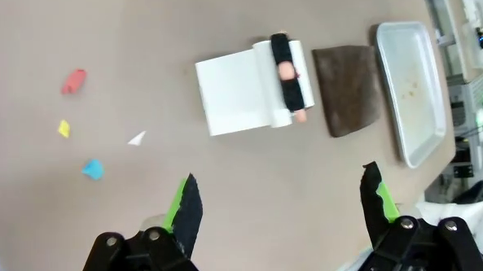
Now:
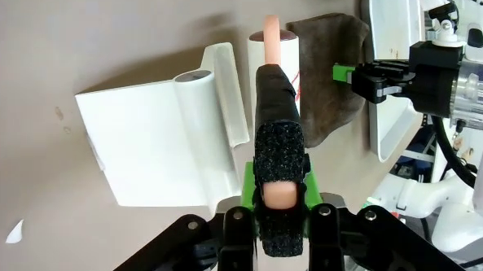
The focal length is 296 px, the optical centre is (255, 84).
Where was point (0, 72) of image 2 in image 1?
[154, 43]
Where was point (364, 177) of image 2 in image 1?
[397, 184]
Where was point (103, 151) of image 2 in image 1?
[208, 96]
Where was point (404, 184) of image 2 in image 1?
[443, 208]
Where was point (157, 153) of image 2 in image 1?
[241, 91]
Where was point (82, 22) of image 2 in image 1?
[201, 27]
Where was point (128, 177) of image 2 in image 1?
[221, 112]
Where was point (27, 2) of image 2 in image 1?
[172, 12]
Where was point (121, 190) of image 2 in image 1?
[215, 124]
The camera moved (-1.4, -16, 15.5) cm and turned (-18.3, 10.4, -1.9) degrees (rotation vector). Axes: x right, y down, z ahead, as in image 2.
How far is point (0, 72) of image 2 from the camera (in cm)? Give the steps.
In image 1: (154, 43)
Lens distortion: too large to triangulate
Estimated depth ≈ 15.0 cm
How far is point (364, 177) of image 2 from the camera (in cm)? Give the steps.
In image 1: (397, 184)
Lens distortion: too large to triangulate
Estimated depth ≈ 56.6 cm
